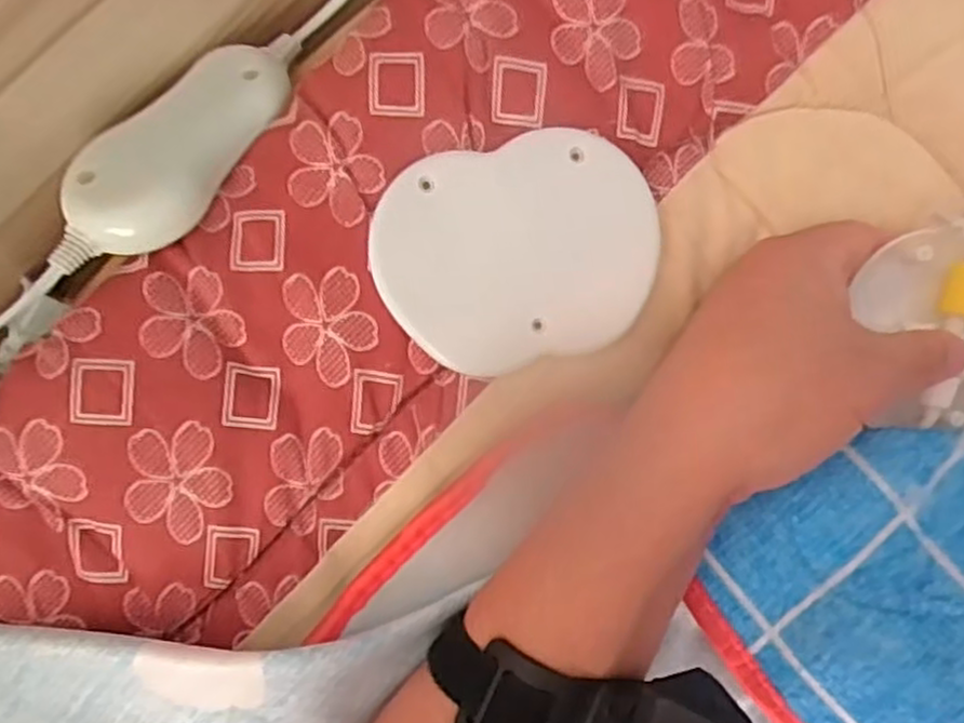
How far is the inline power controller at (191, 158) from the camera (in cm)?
28.7
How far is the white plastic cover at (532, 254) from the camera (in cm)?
29.7
